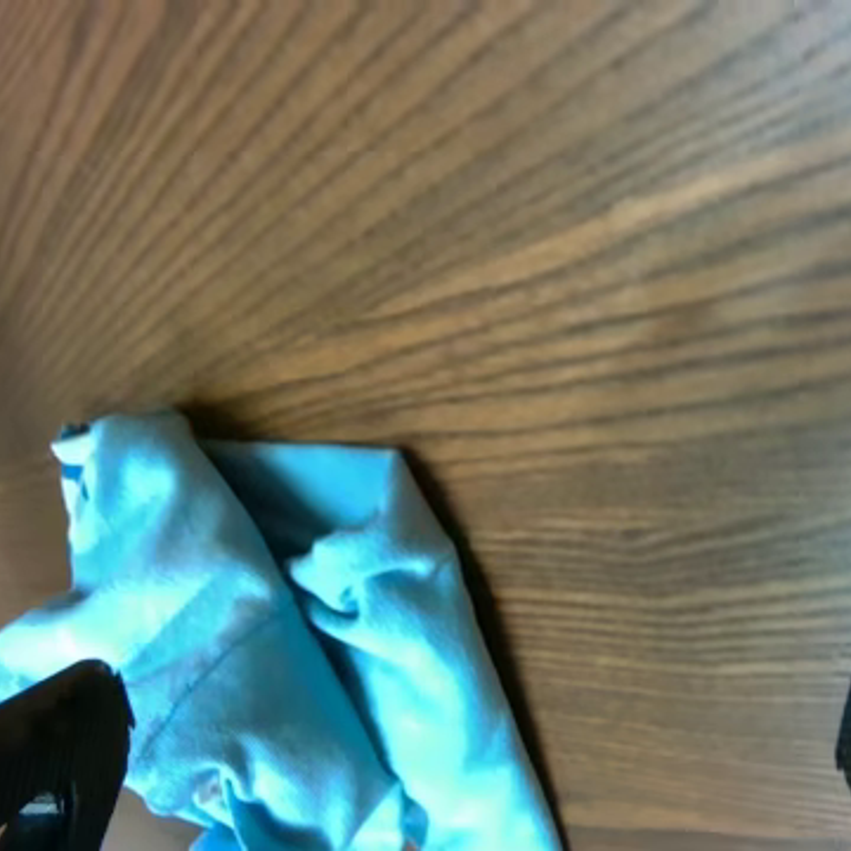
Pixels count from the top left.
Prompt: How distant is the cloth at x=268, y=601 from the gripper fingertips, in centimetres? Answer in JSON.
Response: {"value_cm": 14.0}

